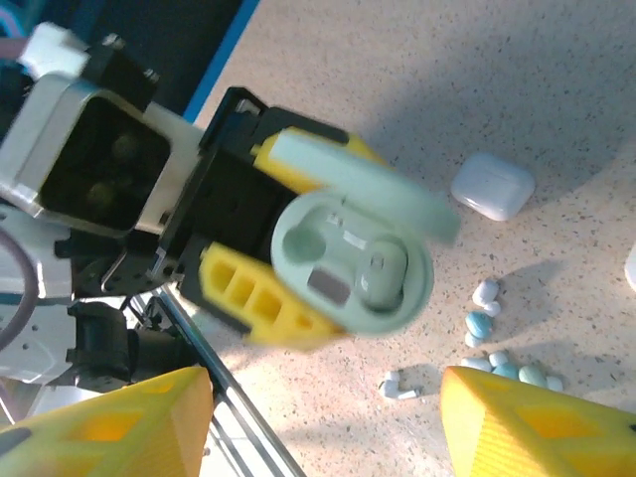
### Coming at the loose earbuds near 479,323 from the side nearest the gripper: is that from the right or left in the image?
left

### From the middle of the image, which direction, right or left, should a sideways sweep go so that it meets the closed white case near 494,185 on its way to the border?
right

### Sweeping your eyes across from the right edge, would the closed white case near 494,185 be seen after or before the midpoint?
before

